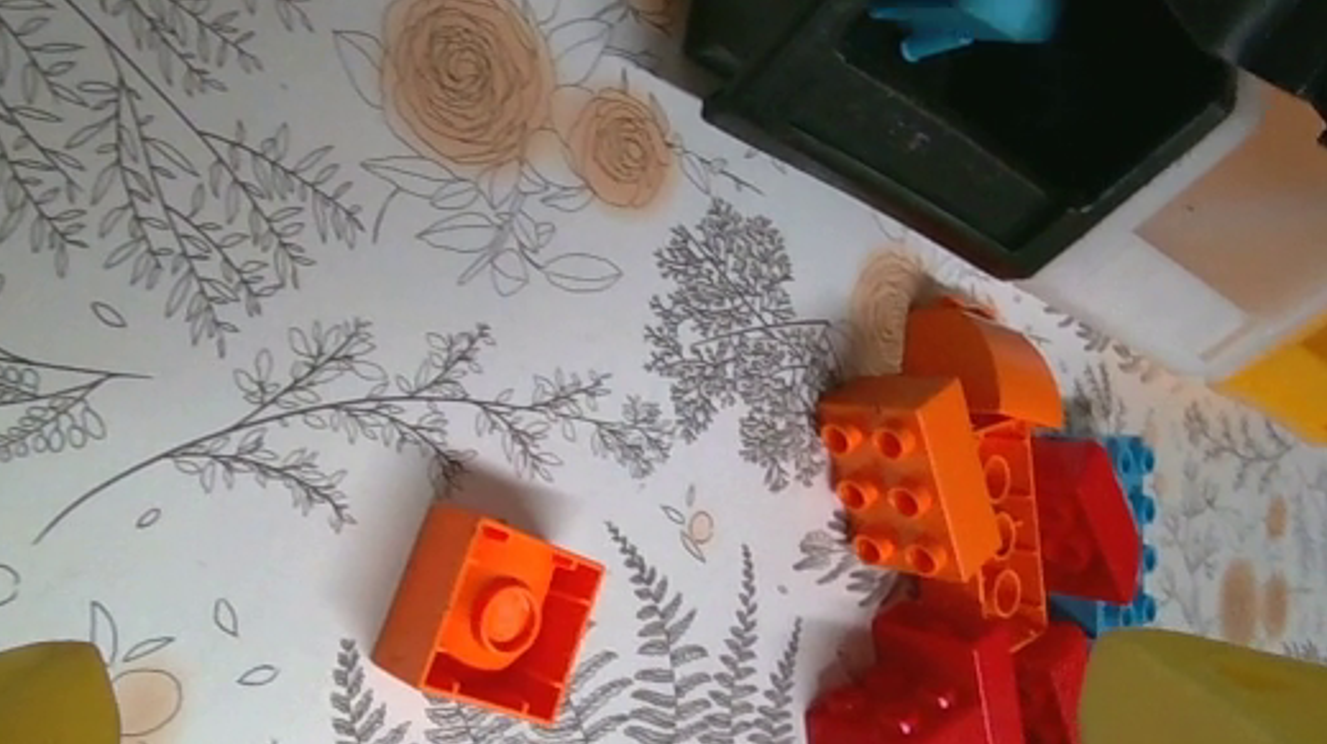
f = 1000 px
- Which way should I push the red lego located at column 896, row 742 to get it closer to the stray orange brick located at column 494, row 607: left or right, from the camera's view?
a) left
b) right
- a
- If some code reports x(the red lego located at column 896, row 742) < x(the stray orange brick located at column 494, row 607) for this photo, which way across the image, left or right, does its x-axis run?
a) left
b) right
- a
